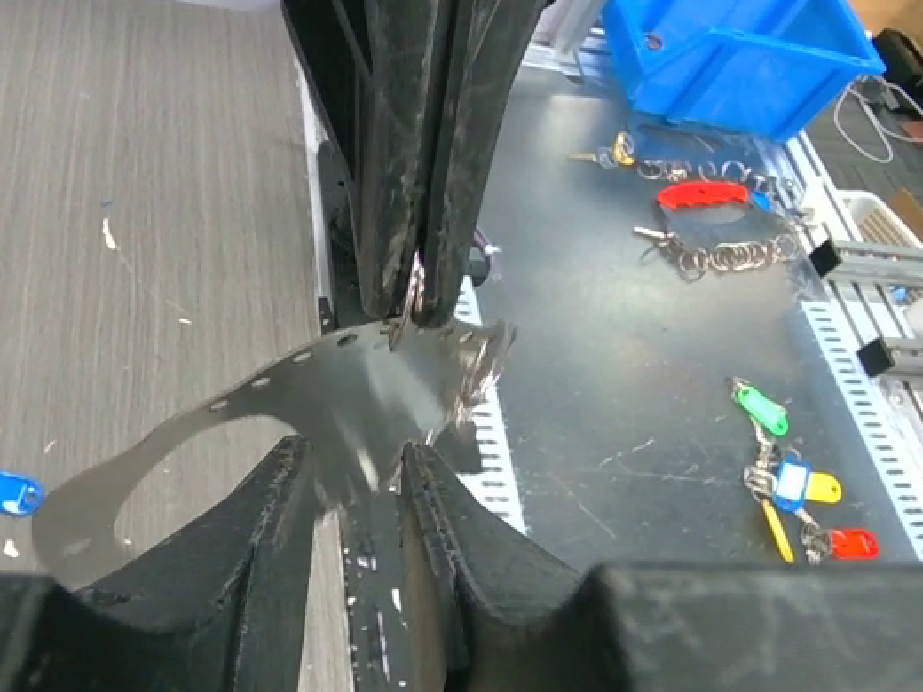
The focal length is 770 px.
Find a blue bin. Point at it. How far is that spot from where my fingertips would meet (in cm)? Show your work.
Where the fingertips would meet: at (352, 453), depth ≈ 14.9 cm
Blue bin: at (739, 45), depth ≈ 72.1 cm
Ahead = object depth − fingertip depth = 72.1 − 14.9 = 57.2 cm
Right of the fingertips ≈ 35.7 cm
Down from the fingertips ≈ -31.8 cm
Distance = √(ahead² + right² + down²) = √(57.2² + 35.7² + (-31.8)²) = 74.5 cm
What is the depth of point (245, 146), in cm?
63.5
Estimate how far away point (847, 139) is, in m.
2.461
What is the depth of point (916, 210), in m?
1.657
